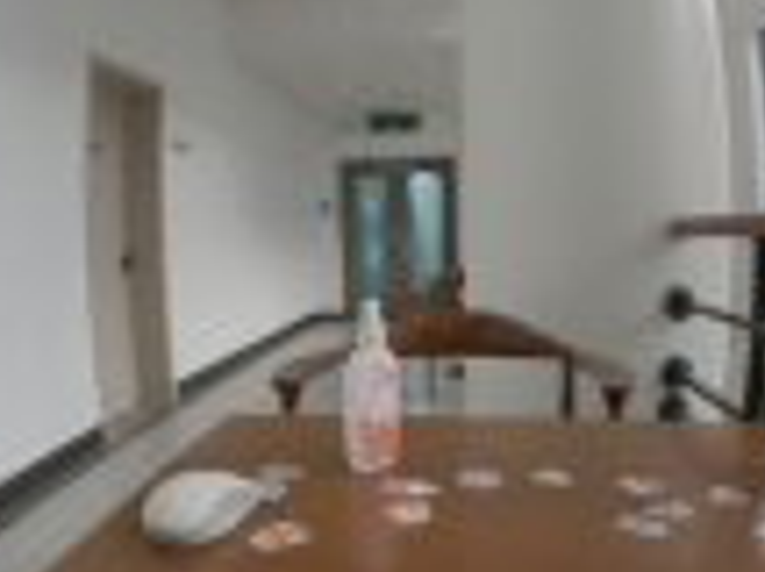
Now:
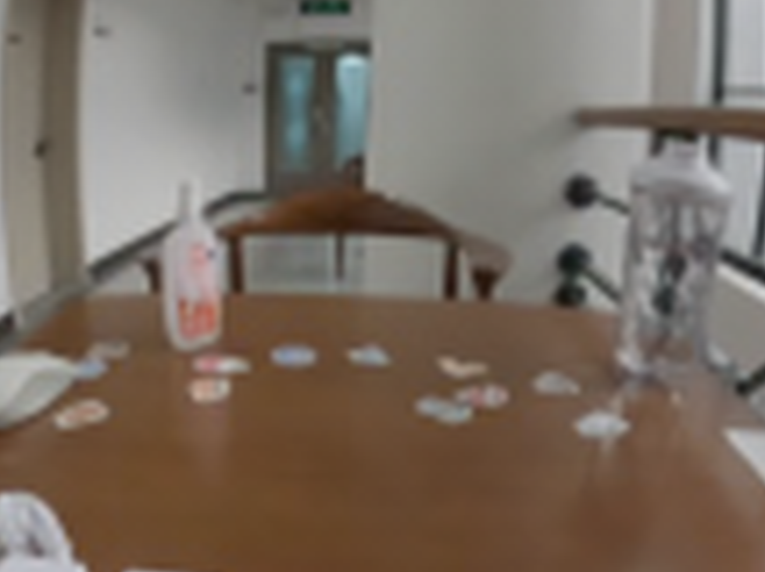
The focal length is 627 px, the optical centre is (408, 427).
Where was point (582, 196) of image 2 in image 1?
[681, 308]
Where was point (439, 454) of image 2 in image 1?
[652, 567]
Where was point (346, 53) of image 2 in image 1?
[418, 172]
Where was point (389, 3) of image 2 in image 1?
[480, 121]
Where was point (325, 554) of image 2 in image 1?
out of view
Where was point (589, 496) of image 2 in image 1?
out of view
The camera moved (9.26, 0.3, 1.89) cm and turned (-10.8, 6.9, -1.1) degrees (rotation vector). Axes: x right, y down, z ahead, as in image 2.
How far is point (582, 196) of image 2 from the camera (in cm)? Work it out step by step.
In image 1: (681, 308)
Lens distortion: too large to triangulate
Depth by eye: about 146.2 cm
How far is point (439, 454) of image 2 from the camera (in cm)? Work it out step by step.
In image 1: (652, 567)
Lens distortion: too large to triangulate
Depth by eye: about 39.6 cm
